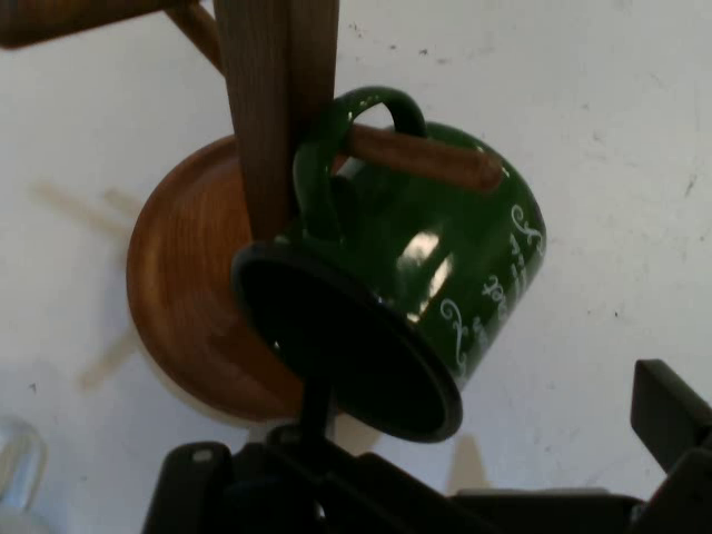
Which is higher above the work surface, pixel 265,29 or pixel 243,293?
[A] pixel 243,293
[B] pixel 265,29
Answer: [B]
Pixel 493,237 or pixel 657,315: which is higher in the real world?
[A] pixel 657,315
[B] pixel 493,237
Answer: [B]
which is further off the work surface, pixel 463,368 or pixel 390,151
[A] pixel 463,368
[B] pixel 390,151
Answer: [B]
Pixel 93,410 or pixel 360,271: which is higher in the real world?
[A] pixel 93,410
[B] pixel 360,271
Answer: [B]
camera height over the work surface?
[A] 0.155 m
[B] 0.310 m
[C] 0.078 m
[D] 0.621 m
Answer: [B]
